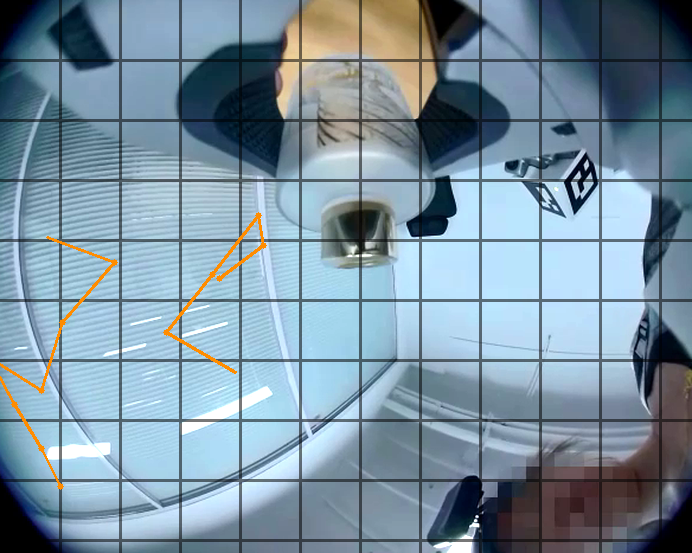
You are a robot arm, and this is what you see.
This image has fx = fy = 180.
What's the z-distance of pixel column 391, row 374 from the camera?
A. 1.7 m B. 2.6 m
A. 1.7 m

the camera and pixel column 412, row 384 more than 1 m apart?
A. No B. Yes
B. Yes

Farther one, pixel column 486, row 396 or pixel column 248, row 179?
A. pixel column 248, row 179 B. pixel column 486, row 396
B. pixel column 486, row 396

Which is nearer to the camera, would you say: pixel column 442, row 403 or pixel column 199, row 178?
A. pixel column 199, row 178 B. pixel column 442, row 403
A. pixel column 199, row 178

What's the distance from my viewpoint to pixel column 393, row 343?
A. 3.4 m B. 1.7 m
B. 1.7 m

